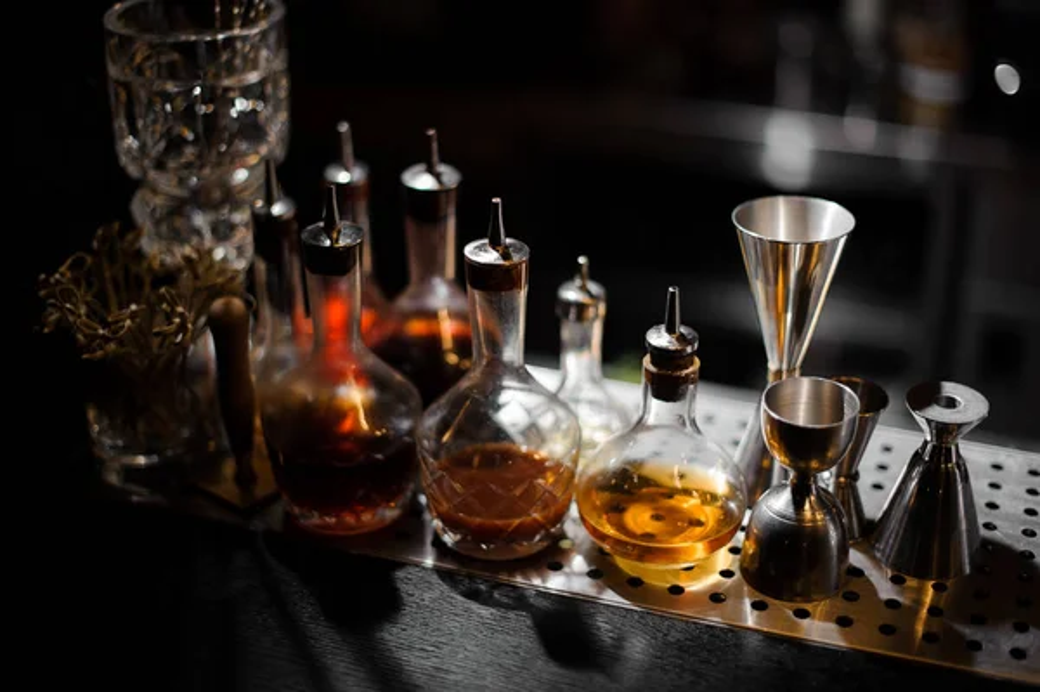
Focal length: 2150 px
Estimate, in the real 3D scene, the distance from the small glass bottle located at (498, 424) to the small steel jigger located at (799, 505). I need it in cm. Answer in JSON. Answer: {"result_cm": 13.1}
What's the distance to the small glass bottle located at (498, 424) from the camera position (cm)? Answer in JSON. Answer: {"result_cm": 89.7}
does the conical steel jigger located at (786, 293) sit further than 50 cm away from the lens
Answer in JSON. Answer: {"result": true}
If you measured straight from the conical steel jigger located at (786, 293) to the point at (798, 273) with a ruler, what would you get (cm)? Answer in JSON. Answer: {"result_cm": 1.2}
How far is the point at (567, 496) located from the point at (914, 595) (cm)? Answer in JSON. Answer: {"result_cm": 14.8}
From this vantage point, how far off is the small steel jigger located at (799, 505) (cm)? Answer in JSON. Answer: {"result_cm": 85.4}
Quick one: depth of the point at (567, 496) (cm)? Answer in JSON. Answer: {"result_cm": 89.7}
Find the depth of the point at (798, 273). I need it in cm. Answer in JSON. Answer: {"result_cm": 86.7}
